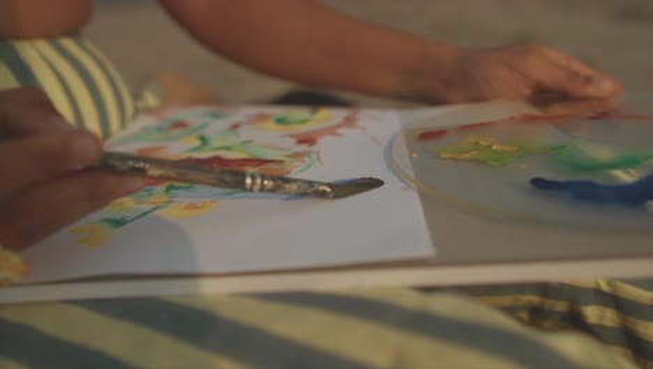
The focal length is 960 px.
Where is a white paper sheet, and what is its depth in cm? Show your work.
Location: (247, 215)
Endpoints: (24, 255), (398, 179)
Size in the image = √((398 - 24)² + (255 - 179)²) = 382 px
True size ≈ 22.6 cm
Depth = focal length × true size / size in the image = 960 × 22.6 / 382 = 56.8 cm
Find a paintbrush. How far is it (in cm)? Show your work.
Location: (235, 178)
Endpoints: (101, 164), (380, 186)
Size in the image = √((380 - 101)² + (186 - 164)²) = 280 px
True size ≈ 16.1 cm
Depth = focal length × true size / size in the image = 960 × 16.1 / 280 = 55.2 cm
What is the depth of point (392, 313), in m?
0.509
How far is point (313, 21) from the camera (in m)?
0.807
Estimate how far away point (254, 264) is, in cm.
52.8
